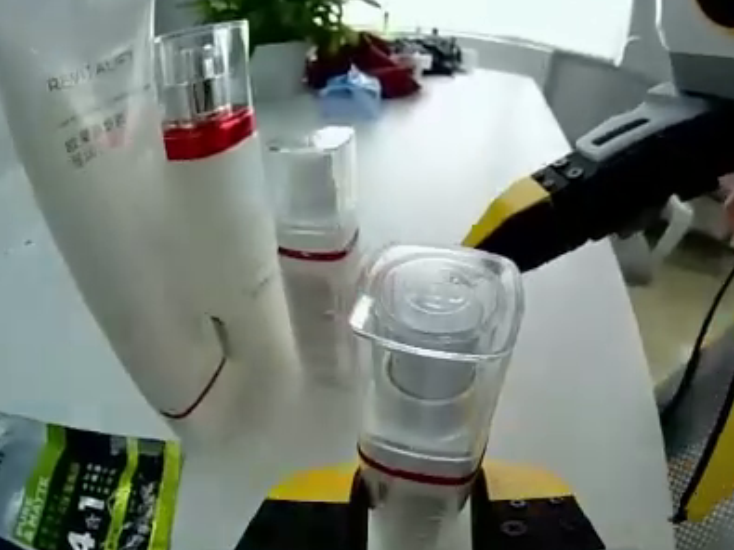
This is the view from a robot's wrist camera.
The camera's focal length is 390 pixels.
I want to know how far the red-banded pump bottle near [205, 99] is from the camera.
126 mm
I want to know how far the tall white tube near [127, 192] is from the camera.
98 mm
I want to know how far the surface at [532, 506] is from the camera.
71 mm
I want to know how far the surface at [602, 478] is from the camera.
141 mm
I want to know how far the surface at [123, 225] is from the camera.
99 mm
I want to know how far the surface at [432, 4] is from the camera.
1686 mm
